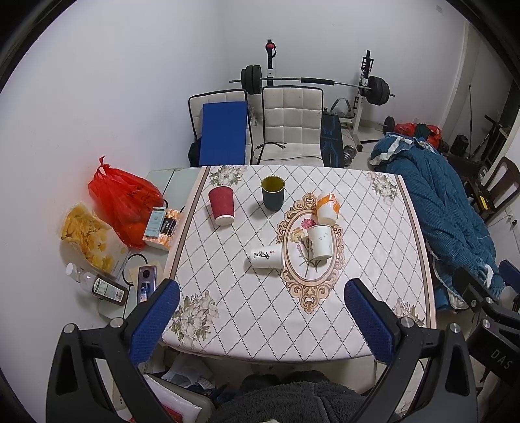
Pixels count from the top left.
**If the orange-and-white cup at column 327, row 206 and the red paper cup at column 221, row 196 traded places in a tray, with the red paper cup at column 221, row 196 moving to where the orange-and-white cup at column 327, row 206 is, which way in the image would the red paper cup at column 221, row 196 move, left or right?**
right

**To shift a zoomed-in viewing window from the orange-and-white cup at column 327, row 206 over to the red paper cup at column 221, row 196, would the window move left or right?**
left

